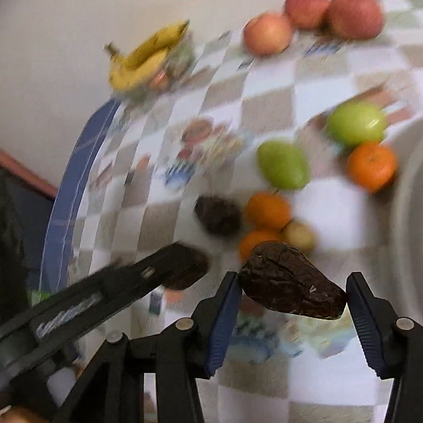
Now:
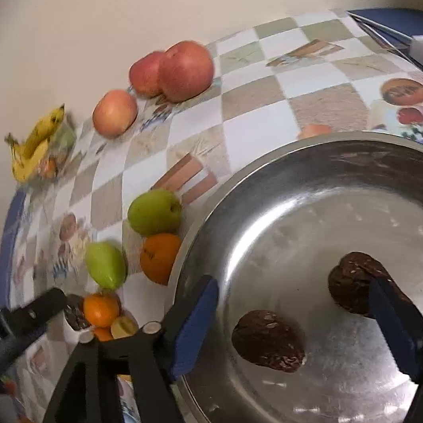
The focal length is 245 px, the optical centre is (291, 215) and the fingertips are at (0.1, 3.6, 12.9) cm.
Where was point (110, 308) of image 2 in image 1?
[286, 210]
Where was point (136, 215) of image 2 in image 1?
[337, 122]
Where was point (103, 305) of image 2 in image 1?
[280, 204]
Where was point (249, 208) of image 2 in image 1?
out of view
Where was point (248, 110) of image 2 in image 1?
out of view
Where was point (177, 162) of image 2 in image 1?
[370, 88]
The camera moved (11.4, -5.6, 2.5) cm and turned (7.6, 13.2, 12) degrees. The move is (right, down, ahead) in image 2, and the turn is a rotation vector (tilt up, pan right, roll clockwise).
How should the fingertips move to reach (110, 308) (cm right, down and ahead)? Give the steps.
Same point in image 1: (286, 210)
Lens distortion: too large to triangulate
Depth ~ 15.8 cm
Right of the camera ~ -15.8 cm
Down from the camera ~ 8.1 cm
Offset = (right, down, depth) - fingertips = (-15.8, 8.1, 15.8) - (0.1, 3.6, 12.9) = (-15.9, 4.5, 2.9) cm
Is that point where the fingertips would close? no
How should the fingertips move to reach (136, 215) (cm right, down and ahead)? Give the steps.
Same point in image 1: (337, 122)
Lens distortion: too large to triangulate
Depth ~ 17.0 cm
Right of the camera ~ -12.6 cm
Down from the camera ~ 0.0 cm
Offset = (right, down, depth) - fingertips = (-12.6, 0.0, 17.0) - (0.1, 3.6, 12.9) = (-12.7, -3.6, 4.1) cm
Is that point where the fingertips would close? no
